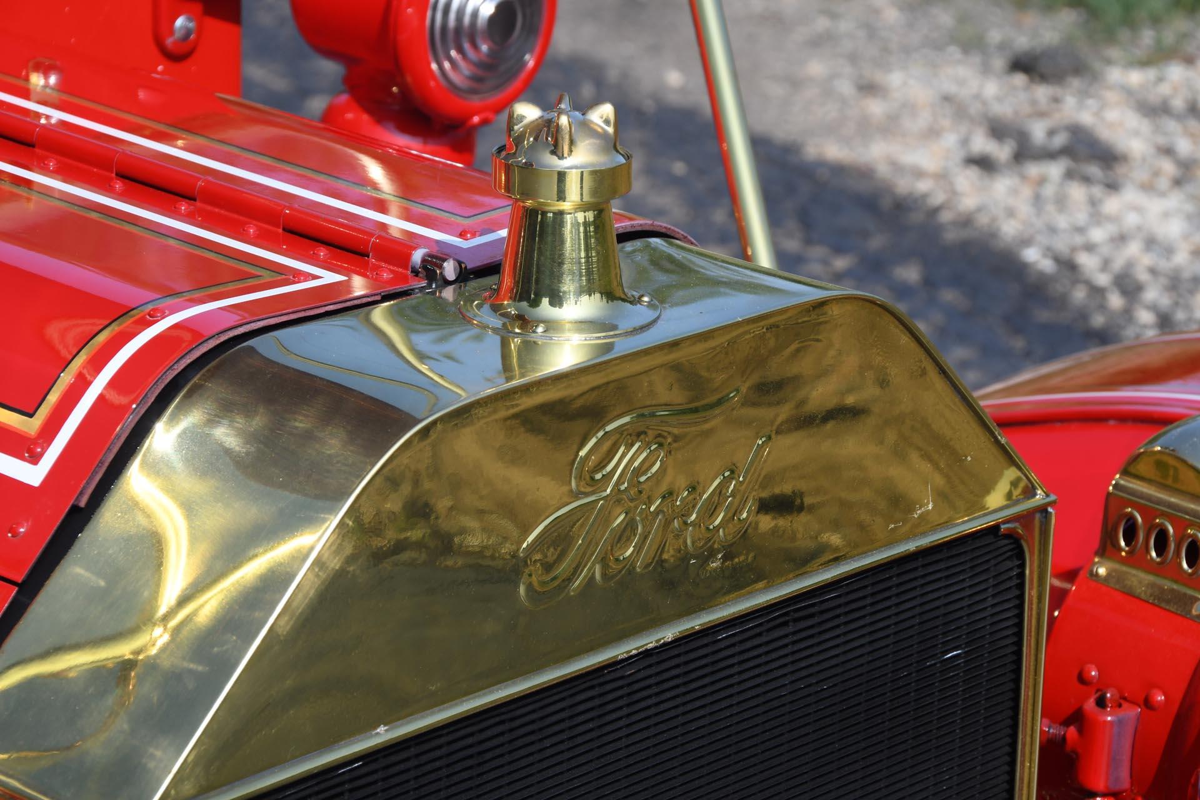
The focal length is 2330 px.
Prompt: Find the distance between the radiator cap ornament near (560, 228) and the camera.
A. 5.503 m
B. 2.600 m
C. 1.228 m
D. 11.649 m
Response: C

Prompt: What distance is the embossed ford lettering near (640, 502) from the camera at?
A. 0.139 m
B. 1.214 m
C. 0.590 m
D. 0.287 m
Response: B

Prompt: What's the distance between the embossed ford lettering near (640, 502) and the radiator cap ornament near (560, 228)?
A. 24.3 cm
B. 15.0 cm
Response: B

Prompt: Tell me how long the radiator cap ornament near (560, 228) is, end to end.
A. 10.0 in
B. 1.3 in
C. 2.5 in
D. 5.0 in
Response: D

